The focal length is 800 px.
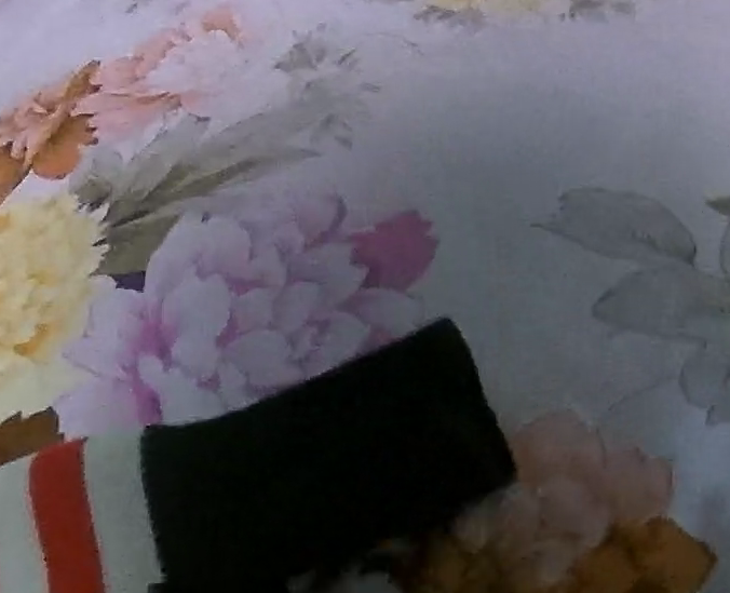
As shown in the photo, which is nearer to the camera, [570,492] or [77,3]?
[570,492]

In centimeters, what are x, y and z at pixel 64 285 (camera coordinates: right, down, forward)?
(-10.0, -0.5, 25.7)

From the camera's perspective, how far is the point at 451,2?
30.8 cm

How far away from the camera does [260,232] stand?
241mm

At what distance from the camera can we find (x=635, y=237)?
192 mm

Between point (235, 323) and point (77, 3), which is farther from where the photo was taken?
point (77, 3)

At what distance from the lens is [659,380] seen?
16.2 centimetres

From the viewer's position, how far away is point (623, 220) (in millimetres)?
197

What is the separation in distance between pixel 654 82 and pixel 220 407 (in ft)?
0.534

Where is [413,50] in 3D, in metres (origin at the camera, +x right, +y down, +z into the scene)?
(0.020, -0.092, 0.290)

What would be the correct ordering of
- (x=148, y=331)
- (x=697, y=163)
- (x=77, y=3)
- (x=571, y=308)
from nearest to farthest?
(x=571, y=308) → (x=697, y=163) → (x=148, y=331) → (x=77, y=3)

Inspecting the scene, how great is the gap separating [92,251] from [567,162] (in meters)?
0.158

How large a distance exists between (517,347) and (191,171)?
14.9cm

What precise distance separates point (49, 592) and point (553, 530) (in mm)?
114

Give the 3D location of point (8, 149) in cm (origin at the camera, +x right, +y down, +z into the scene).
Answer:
(-16.8, -7.6, 35.9)

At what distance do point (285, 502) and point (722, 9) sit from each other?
0.744 ft

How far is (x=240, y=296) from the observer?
0.223 m

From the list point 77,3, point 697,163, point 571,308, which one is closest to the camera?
point 571,308

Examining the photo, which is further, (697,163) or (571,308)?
(697,163)

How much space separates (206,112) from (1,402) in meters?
0.141

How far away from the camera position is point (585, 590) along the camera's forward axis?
0.441ft

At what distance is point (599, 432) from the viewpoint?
0.515 ft

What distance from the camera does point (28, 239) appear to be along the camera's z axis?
0.290 meters
